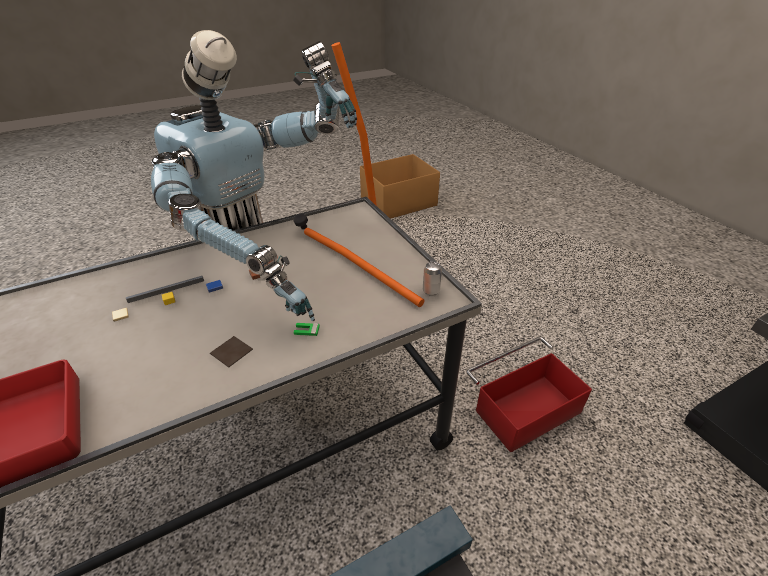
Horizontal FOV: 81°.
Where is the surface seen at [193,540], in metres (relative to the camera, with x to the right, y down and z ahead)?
(-0.735, 0.975, 1.732)

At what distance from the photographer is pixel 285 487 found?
1.893m

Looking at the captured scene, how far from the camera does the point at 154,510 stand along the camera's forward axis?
1.820m

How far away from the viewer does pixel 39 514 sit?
5.936ft

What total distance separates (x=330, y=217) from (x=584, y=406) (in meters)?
1.529

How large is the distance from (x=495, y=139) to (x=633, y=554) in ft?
13.693

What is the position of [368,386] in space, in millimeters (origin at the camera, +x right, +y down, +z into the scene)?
(-80, 506, 2304)

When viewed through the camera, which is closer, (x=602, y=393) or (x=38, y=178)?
(x=602, y=393)

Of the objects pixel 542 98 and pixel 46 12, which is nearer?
pixel 542 98

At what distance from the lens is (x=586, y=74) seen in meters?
4.167

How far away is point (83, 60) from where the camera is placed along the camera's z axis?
5434 millimetres

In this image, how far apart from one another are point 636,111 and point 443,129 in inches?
78.71

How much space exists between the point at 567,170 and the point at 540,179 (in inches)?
14.38

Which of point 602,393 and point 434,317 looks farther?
point 602,393

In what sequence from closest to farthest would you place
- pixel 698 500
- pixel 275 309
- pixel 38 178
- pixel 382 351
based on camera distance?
pixel 382 351 < pixel 275 309 < pixel 698 500 < pixel 38 178

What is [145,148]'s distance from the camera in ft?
15.580

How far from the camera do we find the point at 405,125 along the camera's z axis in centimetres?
526.4

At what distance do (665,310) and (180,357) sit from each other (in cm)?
272.8

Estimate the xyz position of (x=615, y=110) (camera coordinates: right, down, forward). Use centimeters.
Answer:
(207.6, -159.2, 402.3)

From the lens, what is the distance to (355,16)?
6.651m

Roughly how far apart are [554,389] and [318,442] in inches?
47.30

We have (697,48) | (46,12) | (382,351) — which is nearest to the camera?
(382,351)

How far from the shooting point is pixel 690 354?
8.096 feet
